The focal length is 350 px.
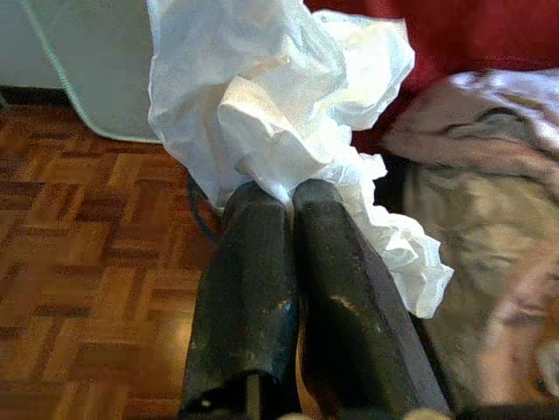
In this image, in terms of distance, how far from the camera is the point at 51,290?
0.828 m

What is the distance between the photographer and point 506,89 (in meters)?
0.476

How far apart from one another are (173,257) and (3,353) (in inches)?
15.93

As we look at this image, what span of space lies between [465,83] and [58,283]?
93.3 centimetres

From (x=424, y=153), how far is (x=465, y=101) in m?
0.089

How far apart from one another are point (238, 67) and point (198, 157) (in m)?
0.026

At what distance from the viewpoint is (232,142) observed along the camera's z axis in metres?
0.073

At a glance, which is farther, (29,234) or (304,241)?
(29,234)

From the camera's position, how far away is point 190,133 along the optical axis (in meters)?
0.092

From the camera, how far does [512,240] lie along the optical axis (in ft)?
1.276

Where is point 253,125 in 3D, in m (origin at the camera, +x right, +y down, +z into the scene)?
(-0.005, -0.016, 0.070)

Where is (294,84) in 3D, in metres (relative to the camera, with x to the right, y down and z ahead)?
(0.003, -0.028, 0.082)

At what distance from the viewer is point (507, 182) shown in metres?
0.409

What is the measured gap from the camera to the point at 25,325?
0.792 meters

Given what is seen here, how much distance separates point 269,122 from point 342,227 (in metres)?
0.025

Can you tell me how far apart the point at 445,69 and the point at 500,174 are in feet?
0.713

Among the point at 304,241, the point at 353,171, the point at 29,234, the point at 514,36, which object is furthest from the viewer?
the point at 29,234

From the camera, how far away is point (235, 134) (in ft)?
0.235

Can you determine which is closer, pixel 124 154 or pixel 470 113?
pixel 470 113

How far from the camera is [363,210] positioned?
0.311ft

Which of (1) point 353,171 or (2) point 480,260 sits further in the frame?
(2) point 480,260

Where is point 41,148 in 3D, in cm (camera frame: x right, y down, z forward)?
(-73.1, -17.6, 107.6)

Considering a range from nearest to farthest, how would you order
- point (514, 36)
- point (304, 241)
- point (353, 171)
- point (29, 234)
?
1. point (304, 241)
2. point (353, 171)
3. point (514, 36)
4. point (29, 234)
